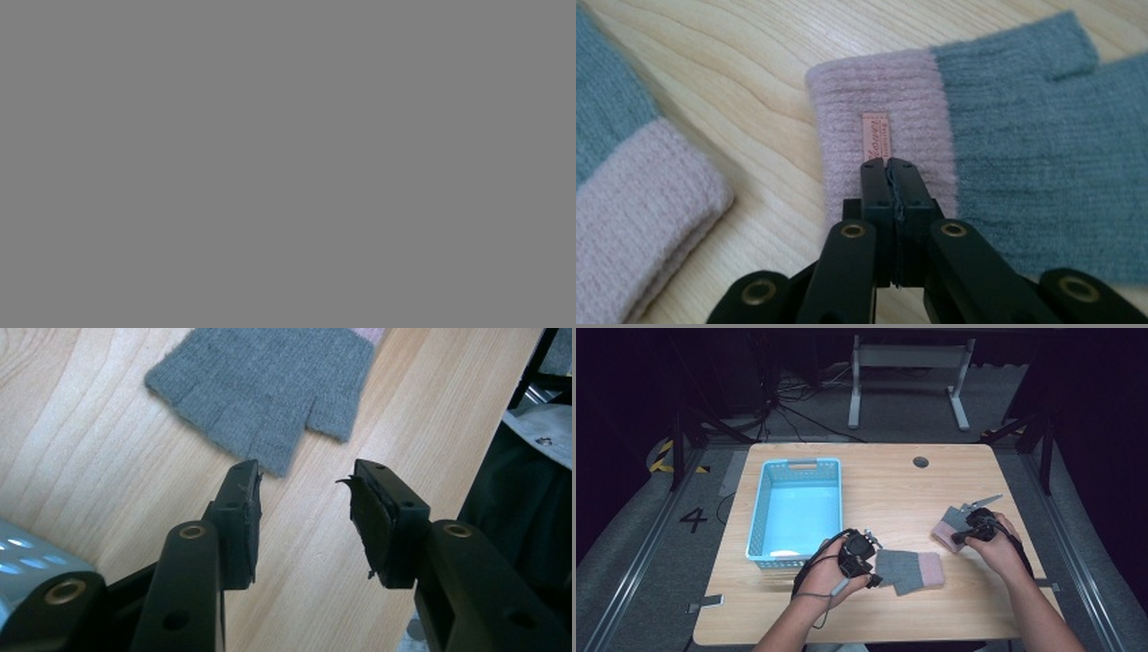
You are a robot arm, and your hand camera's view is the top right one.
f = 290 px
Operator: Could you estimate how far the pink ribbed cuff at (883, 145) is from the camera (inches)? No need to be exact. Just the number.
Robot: 4
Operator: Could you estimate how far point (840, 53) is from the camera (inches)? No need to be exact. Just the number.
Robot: 5
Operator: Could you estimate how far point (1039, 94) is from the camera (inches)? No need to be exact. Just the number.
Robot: 4
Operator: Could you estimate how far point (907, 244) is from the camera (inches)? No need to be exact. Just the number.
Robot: 3
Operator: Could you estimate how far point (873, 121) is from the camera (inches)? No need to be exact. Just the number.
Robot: 4
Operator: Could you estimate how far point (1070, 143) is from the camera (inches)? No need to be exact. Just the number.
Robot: 4
